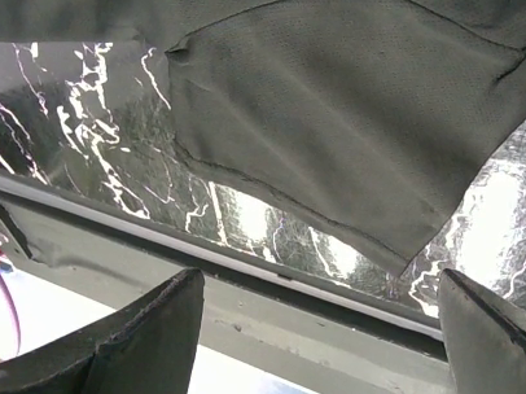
1. how much further forward from fingertips to the fabric at x=359, y=46
Round it. Use a full sentence.
Ignoring sideways offset, the fabric at x=359, y=46 is ahead of the fingertips along the tool axis by 9 centimetres.
2. Tell me if the tool tip is pointed at the fabric at x=359, y=46 with no more than 5.1 centimetres of miss. (yes/no)
Yes.
